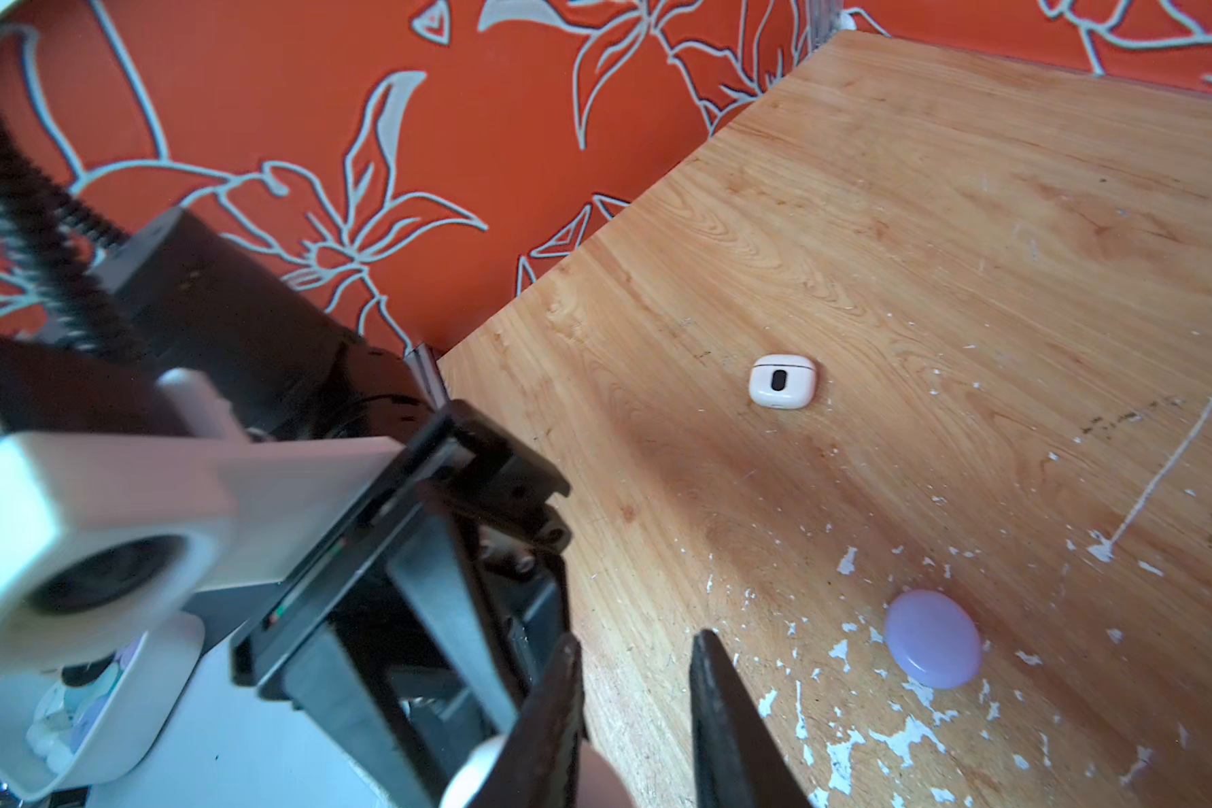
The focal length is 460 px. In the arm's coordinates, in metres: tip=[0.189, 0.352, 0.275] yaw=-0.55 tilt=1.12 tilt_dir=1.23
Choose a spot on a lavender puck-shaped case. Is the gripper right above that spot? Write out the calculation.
Lavender puck-shaped case: at (932, 640)
Where the gripper would land: (789, 709)
Offset right in the image ≈ 0.089 m
Offset up in the image ≈ 0.030 m
Image right, in the arm's axes = (cos(yaw), sin(yaw)) = (cos(-0.55), sin(-0.55)) = (0.853, -0.523)
Image up, in the arm's axes = (-sin(yaw), cos(yaw)) = (0.523, 0.853)
Move = offset right × image right + offset up × image up = 0.089 × (0.853, -0.523) + 0.030 × (0.523, 0.853) = (0.092, -0.021) m
Goal = tip + move = (0.189, 0.352) + (0.092, -0.021) = (0.281, 0.331) m
Length of the move = √(0.092² + (-0.021)²) = 0.094 m
Lined up (within 0.02 m)? 0.094 ≥ 0.02, so no
